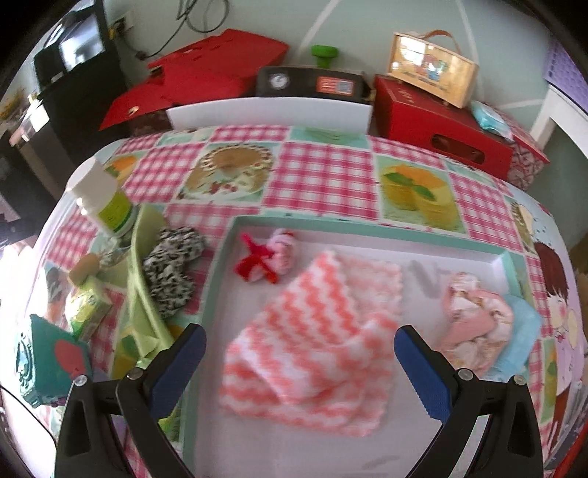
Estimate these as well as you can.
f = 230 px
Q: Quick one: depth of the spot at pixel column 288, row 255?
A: 0.18 m.
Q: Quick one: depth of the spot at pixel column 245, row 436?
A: 0.13 m.
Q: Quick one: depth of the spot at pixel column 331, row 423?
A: 0.12 m.
